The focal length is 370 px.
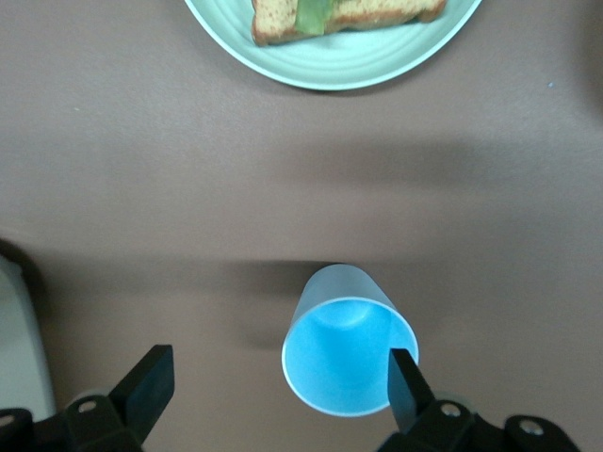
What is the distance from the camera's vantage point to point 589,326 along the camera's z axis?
0.285m

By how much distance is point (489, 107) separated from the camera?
0.810 ft

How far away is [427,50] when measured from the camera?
215mm

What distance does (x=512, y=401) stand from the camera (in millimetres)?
304

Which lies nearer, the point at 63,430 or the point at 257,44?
the point at 63,430

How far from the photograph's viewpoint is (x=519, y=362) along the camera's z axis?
295 millimetres

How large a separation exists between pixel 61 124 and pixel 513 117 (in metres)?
0.314

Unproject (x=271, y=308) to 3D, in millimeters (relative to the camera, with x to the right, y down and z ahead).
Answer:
(-26, 62, 288)

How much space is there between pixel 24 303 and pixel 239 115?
8.42 inches

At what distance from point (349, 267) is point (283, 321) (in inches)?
2.77

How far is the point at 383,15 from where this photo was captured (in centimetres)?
21.5

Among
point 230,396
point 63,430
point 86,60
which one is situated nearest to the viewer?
point 63,430

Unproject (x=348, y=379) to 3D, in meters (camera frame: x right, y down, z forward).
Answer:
(0.029, 0.099, 0.239)

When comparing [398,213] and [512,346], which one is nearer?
[398,213]

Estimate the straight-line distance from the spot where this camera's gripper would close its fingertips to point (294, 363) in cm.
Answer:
6.3

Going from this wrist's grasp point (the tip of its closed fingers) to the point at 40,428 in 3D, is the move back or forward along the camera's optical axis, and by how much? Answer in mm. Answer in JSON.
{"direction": "back", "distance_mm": 62}

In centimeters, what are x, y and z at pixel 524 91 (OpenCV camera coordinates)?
(14.8, -9.3, 24.4)

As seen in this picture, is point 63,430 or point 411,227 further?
point 411,227

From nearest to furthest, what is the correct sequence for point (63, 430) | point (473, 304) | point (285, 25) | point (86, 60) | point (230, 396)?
1. point (63, 430)
2. point (285, 25)
3. point (86, 60)
4. point (473, 304)
5. point (230, 396)

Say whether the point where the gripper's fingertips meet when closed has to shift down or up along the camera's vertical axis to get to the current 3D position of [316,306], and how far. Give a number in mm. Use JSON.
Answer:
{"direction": "up", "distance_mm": 20}

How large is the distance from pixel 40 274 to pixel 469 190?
1.094 feet

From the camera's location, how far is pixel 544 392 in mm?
301

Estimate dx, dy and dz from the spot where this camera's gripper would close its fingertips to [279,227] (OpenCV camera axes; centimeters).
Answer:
(-0.8, -6.4, 10.7)

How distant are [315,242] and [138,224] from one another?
0.134 metres

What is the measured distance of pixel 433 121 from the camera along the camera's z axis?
25.0cm

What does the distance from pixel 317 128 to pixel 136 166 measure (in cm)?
13.3

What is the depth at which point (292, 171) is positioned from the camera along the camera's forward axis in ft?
0.856
